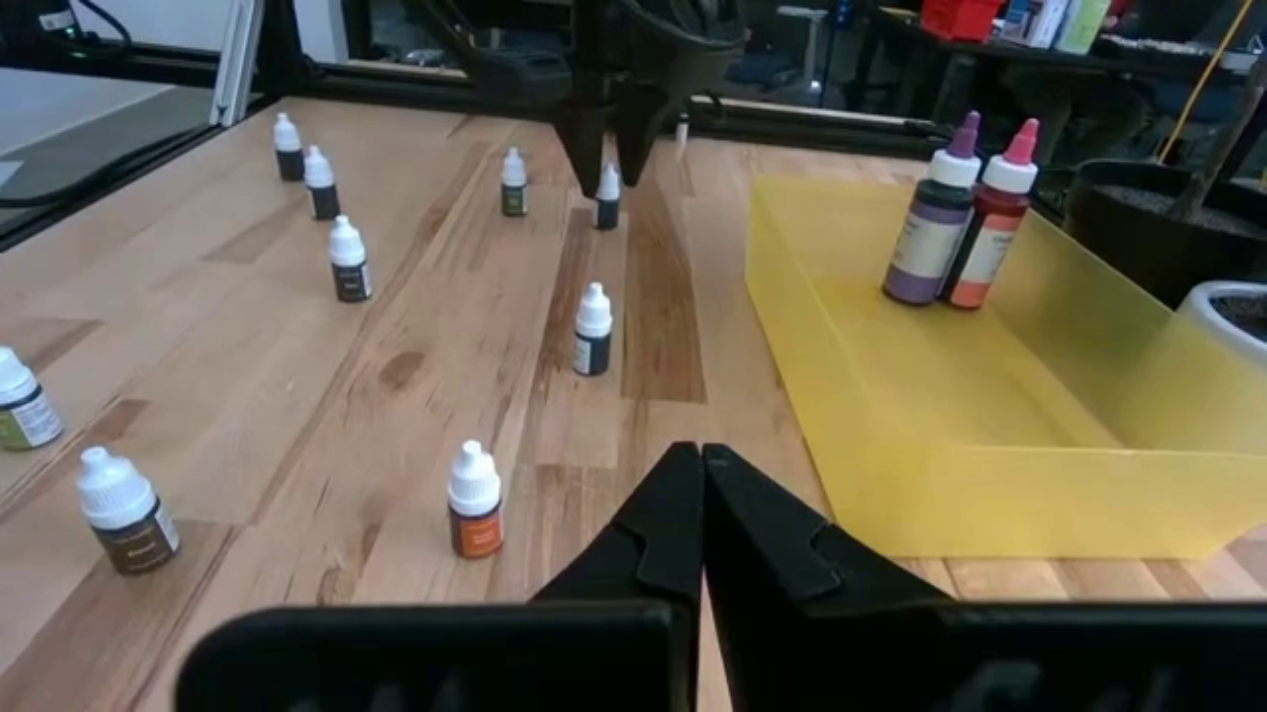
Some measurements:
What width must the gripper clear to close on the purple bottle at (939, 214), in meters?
0.036 m
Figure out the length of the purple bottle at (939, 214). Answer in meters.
0.125 m
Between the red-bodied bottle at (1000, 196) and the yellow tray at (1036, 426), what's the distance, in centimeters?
14.9 cm
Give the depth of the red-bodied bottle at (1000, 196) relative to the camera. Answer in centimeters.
39.4 cm
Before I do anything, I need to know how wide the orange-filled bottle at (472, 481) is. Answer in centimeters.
1.7 cm
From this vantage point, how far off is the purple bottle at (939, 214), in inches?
15.7 in
